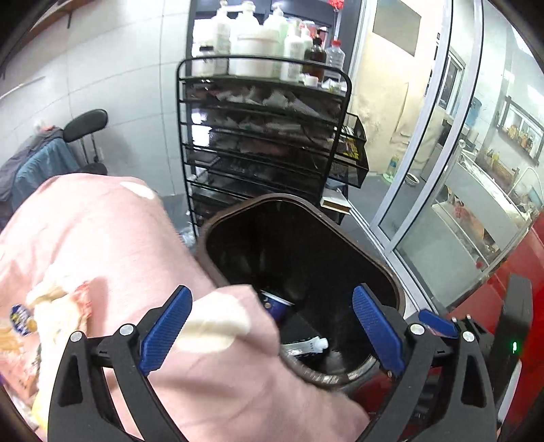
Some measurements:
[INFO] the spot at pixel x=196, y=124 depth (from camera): 539 millimeters
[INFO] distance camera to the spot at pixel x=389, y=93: 1193 millimeters
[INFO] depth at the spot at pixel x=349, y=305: 358 millimeters
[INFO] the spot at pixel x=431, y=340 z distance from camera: 53 millimeters
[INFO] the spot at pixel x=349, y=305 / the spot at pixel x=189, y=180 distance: 647 millimeters
